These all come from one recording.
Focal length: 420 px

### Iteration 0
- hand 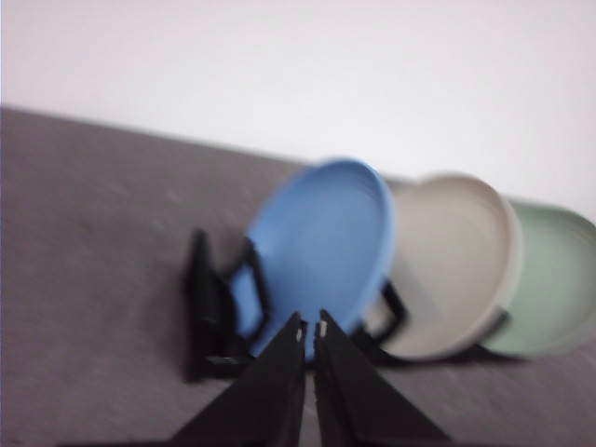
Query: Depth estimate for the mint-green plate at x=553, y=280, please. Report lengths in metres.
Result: 0.504 m
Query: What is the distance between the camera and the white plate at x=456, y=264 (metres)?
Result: 0.442 m
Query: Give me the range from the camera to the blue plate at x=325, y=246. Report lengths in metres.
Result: 0.408 m

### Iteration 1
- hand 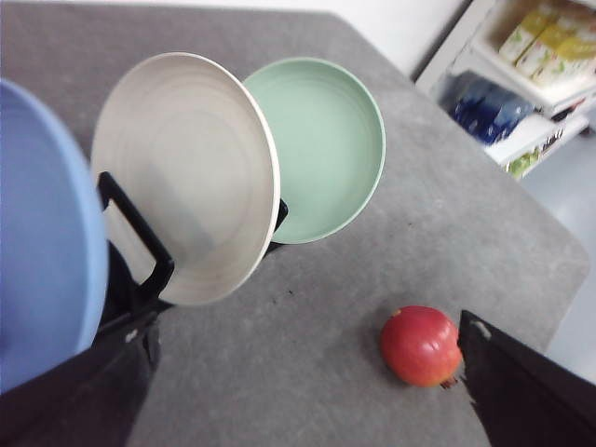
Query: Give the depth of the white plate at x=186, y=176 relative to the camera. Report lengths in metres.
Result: 0.396 m

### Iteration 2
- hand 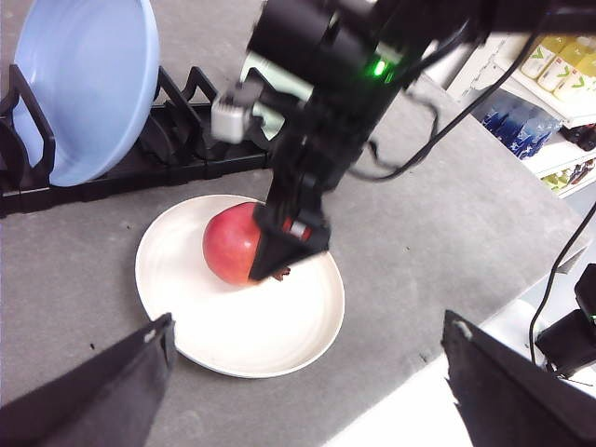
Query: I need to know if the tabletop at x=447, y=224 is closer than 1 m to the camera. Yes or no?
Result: yes
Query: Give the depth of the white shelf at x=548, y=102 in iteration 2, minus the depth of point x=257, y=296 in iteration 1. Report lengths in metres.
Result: 0.959 m

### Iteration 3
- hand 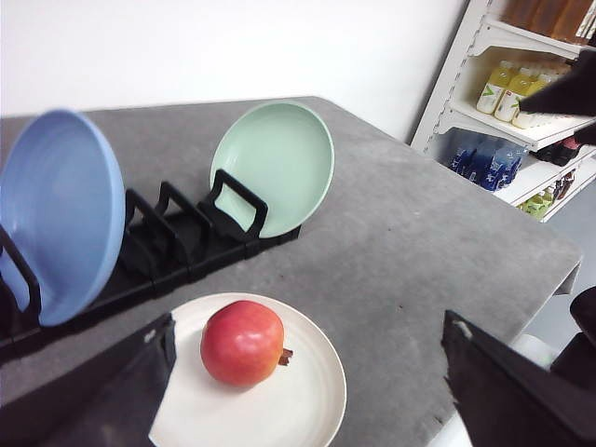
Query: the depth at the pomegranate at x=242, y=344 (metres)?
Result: 0.380 m
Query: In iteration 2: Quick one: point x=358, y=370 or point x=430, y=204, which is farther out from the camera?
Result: point x=430, y=204
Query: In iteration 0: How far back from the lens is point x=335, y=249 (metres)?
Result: 0.394 m
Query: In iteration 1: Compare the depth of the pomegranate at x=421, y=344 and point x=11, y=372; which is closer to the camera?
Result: point x=11, y=372
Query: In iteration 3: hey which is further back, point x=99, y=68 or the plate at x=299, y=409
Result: point x=99, y=68
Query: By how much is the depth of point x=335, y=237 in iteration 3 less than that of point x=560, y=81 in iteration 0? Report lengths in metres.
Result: 0.148 m
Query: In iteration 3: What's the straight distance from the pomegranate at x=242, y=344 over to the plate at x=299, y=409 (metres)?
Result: 0.099 m
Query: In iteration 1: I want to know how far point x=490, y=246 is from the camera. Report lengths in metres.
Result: 0.756 m
